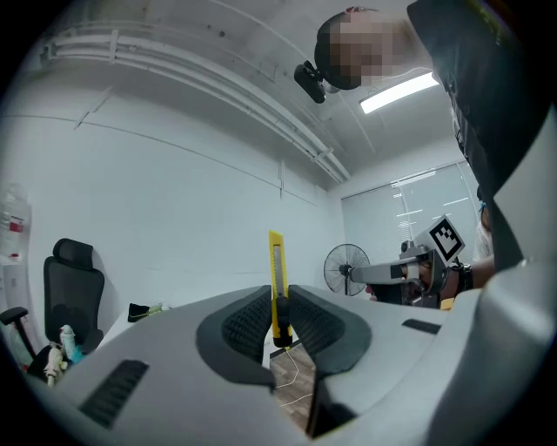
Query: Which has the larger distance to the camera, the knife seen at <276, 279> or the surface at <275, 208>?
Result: Probably the surface at <275, 208>.
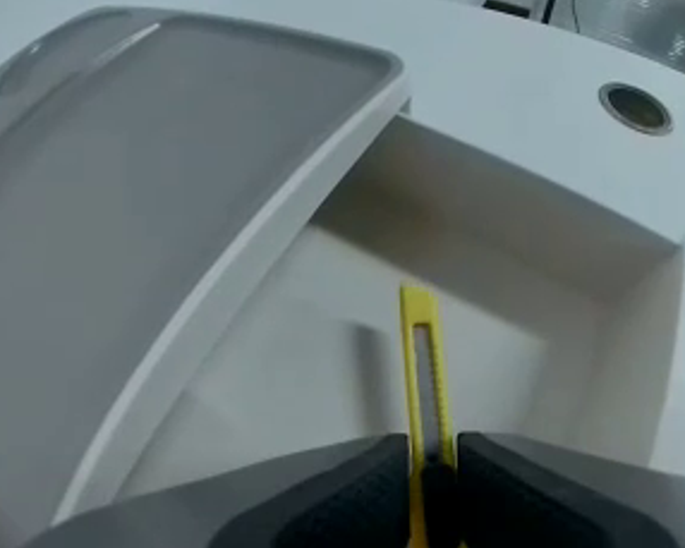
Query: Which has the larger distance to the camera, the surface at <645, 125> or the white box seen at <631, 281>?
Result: Probably the surface at <645, 125>.
